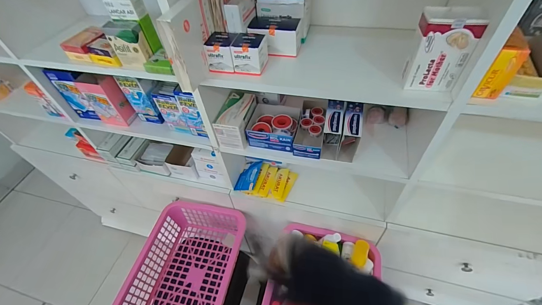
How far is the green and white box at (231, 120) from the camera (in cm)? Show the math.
Opposite edges: (239, 91), (226, 147)
Physical size: about 15.4 cm
Size in the image = sqrt((239 - 226)^2 + (147 - 91)^2) = 57 px
Focal length: about 260 px
Depth = focal length * physical size / size in the image = 260 * 15.4 / 57 = 70.2 cm
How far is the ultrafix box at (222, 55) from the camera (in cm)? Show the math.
Opposite edges: (220, 32), (220, 72)
Physical size: about 8.3 cm
Size in the image = 72 - 32 = 40 px
Depth = focal length * physical size / size in the image = 260 * 8.3 / 40 = 54.0 cm
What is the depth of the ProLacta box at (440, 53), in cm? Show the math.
Opposite edges: (403, 88), (483, 9)
Physical size: about 17.8 cm
Size in the image = sqrt((483 - 403)^2 + (88 - 9)^2) = 112 px
Depth = focal length * physical size / size in the image = 260 * 17.8 / 112 = 41.3 cm
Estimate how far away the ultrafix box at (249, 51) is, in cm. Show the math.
Opposite edges: (249, 33), (249, 75)
Physical size: about 8.3 cm
Size in the image = 75 - 33 = 42 px
Depth = focal length * physical size / size in the image = 260 * 8.3 / 42 = 51.4 cm
